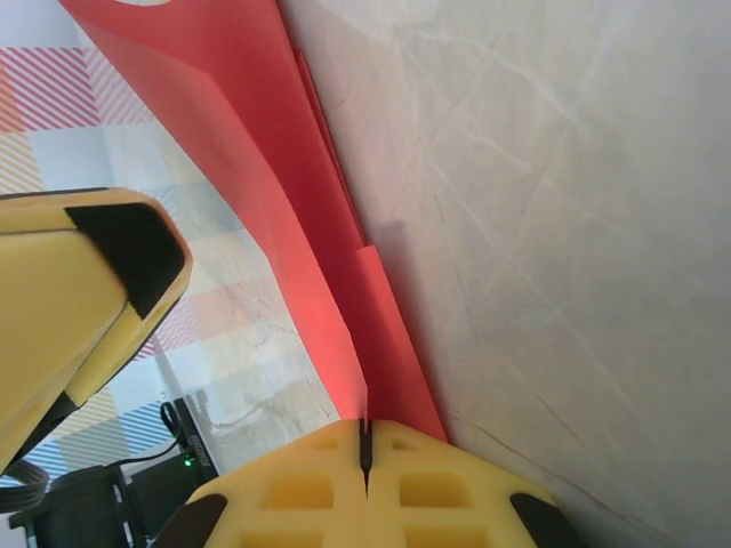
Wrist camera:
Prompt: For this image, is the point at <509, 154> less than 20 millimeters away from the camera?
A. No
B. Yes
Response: A

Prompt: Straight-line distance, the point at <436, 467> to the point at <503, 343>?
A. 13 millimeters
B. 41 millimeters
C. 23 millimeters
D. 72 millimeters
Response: C

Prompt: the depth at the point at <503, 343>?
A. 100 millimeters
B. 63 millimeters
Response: B

